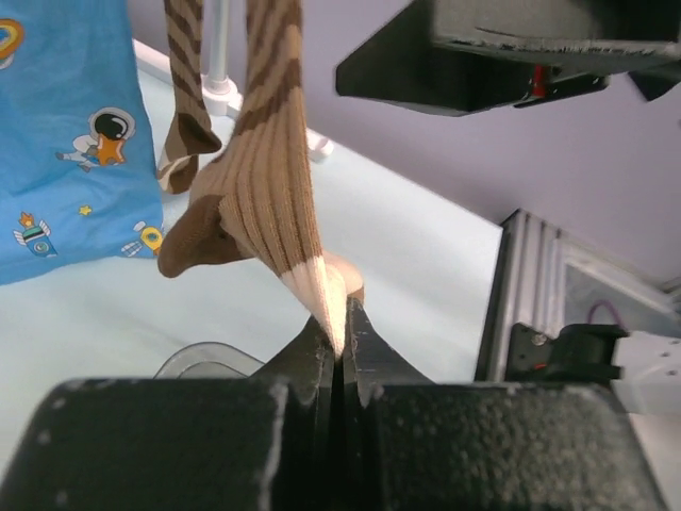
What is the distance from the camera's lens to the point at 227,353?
35.0 centimetres

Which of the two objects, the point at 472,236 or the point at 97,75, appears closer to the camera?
the point at 97,75

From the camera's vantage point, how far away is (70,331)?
0.404 meters

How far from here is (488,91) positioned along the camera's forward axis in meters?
0.204

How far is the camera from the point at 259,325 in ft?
1.523

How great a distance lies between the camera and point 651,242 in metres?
0.639

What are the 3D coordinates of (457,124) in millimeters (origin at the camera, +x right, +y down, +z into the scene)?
(166, -198, 609)

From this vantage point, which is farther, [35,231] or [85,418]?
[35,231]

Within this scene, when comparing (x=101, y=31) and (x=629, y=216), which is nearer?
(x=101, y=31)

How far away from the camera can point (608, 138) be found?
543 millimetres

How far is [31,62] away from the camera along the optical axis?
1.042ft

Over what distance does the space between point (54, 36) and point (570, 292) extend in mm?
680

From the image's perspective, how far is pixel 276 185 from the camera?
11.4 centimetres

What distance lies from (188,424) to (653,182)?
2.291ft

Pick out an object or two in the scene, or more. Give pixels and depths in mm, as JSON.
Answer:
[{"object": "bright blue astronaut-print sock", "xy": [64, 128], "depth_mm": 360}, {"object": "brown-and-cream striped sock", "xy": [261, 160], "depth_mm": 122}]

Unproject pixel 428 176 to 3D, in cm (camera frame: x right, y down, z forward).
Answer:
(14.1, -13.8, 69.6)

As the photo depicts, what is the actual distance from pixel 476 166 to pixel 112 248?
519mm

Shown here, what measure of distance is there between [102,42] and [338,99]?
0.375 meters
